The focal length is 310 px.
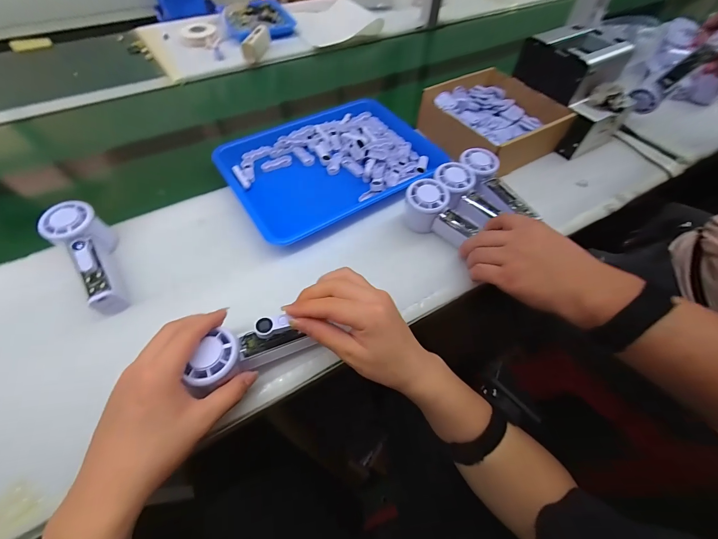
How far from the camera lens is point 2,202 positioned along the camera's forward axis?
0.620 m

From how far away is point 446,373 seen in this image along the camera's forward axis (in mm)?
317

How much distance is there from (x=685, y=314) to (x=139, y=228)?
2.030ft

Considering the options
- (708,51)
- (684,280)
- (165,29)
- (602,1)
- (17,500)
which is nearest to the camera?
(17,500)

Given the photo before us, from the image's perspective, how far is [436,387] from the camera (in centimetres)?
30.1

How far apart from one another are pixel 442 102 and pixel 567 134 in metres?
0.230

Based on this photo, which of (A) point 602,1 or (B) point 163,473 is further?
(A) point 602,1

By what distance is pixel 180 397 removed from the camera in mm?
251

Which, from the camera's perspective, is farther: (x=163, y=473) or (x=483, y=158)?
(x=483, y=158)

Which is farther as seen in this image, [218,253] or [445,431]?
[218,253]

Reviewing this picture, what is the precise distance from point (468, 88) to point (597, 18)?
26.1 cm

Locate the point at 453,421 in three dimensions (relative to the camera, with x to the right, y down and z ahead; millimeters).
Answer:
(95, 152, 307)

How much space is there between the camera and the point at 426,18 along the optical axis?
3.024ft

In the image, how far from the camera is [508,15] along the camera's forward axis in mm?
964

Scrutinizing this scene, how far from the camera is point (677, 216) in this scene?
650mm

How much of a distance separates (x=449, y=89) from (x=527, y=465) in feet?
2.010

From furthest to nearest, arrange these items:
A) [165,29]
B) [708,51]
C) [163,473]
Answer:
1. [165,29]
2. [708,51]
3. [163,473]

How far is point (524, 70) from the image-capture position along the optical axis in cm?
56.5

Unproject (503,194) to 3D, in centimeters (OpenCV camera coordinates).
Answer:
(21.6, -11.1, 45.7)

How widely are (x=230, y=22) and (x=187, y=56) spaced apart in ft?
0.634

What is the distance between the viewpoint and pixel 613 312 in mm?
271

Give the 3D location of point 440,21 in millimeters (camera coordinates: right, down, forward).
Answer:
(255, -773, 955)

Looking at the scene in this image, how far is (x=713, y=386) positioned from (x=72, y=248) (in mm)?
634
